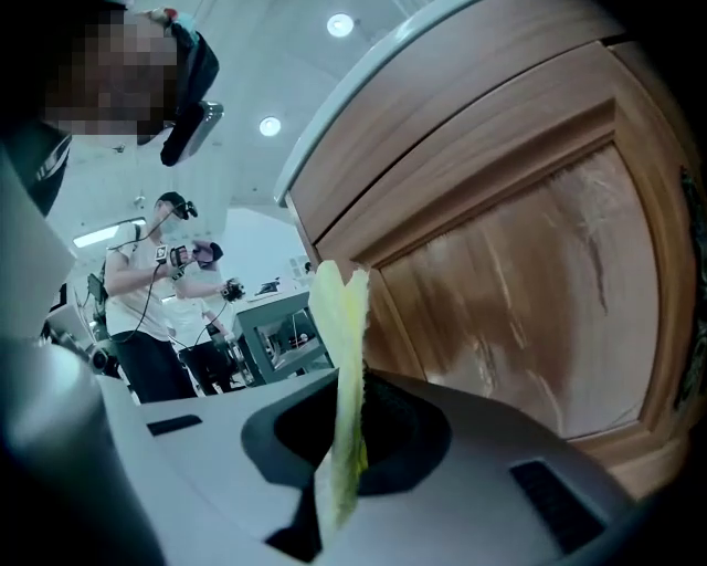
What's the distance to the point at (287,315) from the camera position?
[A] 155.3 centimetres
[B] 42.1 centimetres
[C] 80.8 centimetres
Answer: C
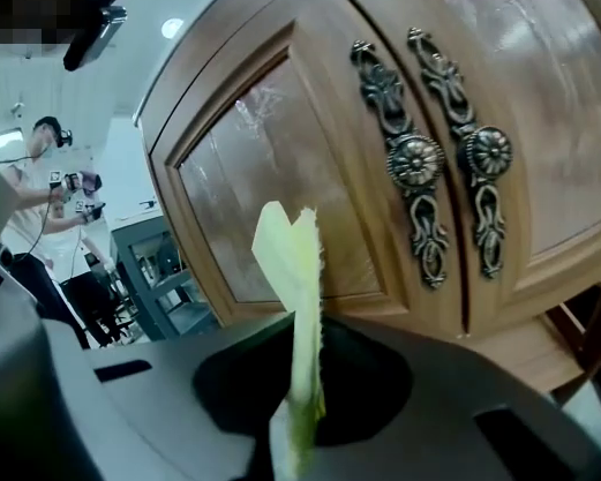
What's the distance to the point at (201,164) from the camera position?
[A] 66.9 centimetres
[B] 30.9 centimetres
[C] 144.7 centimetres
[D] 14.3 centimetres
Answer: D
